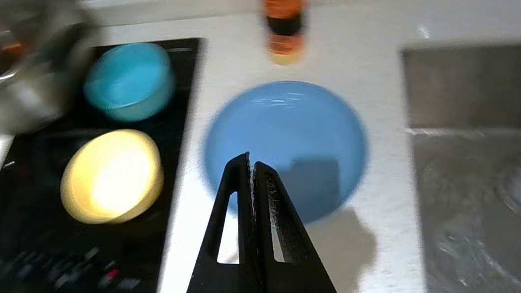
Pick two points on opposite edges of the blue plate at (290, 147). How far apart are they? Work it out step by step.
True size ≈ 20.1 cm
Opposite edges: (209, 124), (364, 169)
Size in pixels = √((364 − 209)² + (169 − 124)²) = 161 px
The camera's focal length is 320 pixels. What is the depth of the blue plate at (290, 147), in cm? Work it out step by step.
Depth = focal length × true size / size in pixels = 320 × 20.1 / 161 = 40.0 cm
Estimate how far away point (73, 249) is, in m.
0.426
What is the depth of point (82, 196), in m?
0.421
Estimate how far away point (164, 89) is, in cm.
45.1
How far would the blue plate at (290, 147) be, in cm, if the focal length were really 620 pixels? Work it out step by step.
Depth = focal length × true size / size in pixels = 620 × 20.1 / 161 = 77.4 cm
